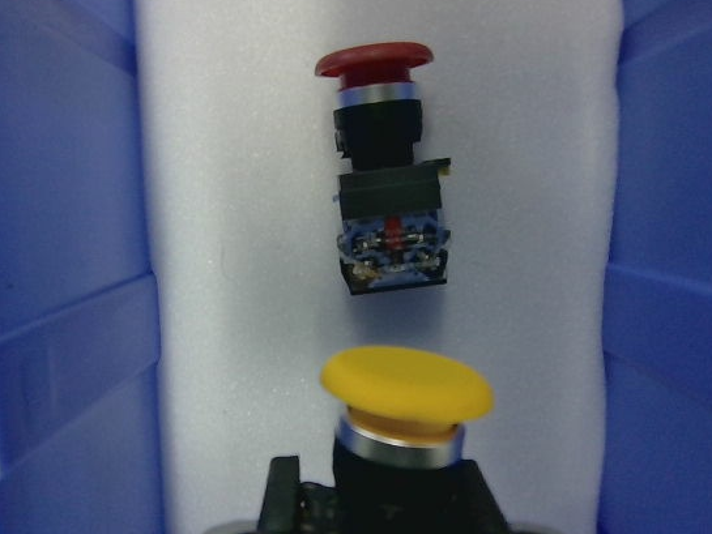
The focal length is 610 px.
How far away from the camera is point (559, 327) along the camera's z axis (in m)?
0.231

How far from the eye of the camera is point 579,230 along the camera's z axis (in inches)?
8.91

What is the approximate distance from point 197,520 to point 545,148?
196 mm

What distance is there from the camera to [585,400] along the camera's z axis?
0.234 metres

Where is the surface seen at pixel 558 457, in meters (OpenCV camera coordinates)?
(0.078, 0.074, 0.236)

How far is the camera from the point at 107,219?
19.1 cm

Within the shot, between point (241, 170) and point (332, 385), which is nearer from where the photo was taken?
point (332, 385)

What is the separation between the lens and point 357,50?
0.605ft

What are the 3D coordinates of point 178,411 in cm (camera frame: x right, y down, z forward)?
(-6.9, 5.7, 23.4)

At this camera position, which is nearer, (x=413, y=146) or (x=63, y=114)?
(x=63, y=114)

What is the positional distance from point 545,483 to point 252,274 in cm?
13.9

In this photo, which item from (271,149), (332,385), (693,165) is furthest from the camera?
(271,149)

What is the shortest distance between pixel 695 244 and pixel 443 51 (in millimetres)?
106

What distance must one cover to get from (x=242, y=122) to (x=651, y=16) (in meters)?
0.140

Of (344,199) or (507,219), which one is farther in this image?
(507,219)

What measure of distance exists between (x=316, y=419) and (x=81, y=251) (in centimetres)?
11.0

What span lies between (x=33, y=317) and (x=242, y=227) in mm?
92

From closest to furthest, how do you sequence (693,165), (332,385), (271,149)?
1. (332,385)
2. (693,165)
3. (271,149)

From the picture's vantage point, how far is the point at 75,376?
0.535ft

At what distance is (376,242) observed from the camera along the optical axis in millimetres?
198

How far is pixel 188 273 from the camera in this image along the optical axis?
0.227 m

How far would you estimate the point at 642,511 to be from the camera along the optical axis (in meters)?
0.209

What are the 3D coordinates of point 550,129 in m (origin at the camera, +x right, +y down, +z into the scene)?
(0.070, -0.050, 0.222)
